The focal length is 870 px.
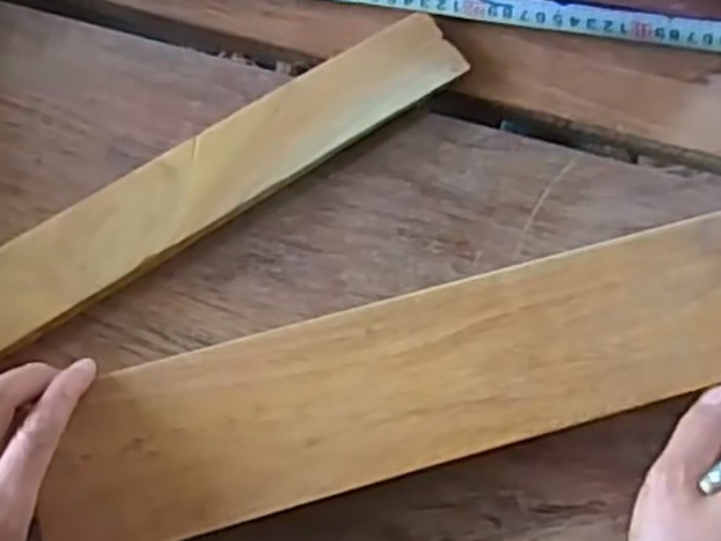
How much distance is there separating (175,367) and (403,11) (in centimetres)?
25.2

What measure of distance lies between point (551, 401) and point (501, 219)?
0.107m

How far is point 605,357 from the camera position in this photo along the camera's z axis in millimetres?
444

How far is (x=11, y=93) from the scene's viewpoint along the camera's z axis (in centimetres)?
47.6

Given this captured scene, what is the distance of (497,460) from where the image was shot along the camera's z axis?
0.455 meters

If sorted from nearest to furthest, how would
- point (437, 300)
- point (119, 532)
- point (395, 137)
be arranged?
point (119, 532) → point (437, 300) → point (395, 137)

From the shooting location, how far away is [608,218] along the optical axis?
1.633ft

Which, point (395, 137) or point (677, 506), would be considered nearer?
point (677, 506)

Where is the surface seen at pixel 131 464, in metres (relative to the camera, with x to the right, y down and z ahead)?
(-0.108, 0.090, 0.404)

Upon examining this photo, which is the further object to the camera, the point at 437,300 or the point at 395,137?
the point at 395,137

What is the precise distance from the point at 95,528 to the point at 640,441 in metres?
0.270

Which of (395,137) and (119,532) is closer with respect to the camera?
(119,532)

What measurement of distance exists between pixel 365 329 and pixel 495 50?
0.626 ft

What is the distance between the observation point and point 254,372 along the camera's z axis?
1.378ft

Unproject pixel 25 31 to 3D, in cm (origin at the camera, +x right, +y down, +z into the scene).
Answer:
(-19.8, -14.1, 48.9)

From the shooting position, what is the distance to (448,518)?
0.447 metres

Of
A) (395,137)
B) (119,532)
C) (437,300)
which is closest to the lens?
(119,532)

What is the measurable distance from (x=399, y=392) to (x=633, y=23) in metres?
0.271

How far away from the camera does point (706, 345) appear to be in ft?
1.485

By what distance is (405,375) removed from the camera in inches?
16.94

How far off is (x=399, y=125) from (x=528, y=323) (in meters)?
0.138

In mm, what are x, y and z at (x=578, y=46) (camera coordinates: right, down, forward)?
(127, -133, 523)

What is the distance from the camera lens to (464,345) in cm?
43.9
